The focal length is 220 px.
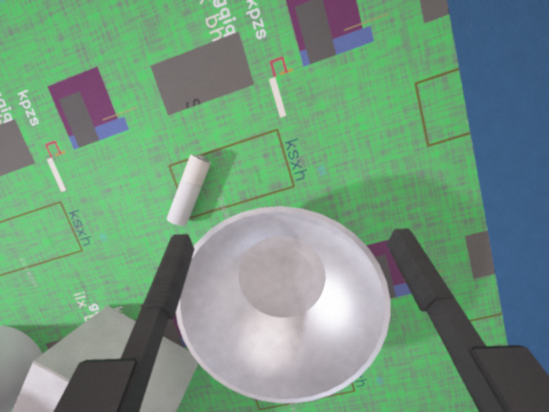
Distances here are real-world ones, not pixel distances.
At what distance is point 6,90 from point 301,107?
0.712 feet

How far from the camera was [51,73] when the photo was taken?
15.9 cm

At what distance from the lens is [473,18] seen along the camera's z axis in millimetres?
918

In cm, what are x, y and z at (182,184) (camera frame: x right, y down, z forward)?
(-6.3, -1.5, 15.3)

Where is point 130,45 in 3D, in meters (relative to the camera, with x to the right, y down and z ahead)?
(-0.099, -0.110, 0.153)

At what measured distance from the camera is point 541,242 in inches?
41.15

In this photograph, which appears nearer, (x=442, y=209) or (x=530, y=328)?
(x=442, y=209)

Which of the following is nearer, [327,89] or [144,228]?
[327,89]

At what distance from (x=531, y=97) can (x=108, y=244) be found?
1538 mm

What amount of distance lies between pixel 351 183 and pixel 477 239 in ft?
0.33

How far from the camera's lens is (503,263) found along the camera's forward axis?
107.2cm

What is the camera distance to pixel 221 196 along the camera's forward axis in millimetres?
166

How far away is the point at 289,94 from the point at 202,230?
0.12m

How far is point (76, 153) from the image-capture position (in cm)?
16.8

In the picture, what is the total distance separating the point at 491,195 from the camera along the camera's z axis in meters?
1.02

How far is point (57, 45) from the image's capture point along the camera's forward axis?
156mm

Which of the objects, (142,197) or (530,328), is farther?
(530,328)

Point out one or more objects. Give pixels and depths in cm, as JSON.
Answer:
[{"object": "battery", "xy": [188, 190], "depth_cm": 15.3}, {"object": "bowl", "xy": [283, 305], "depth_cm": 17.3}]
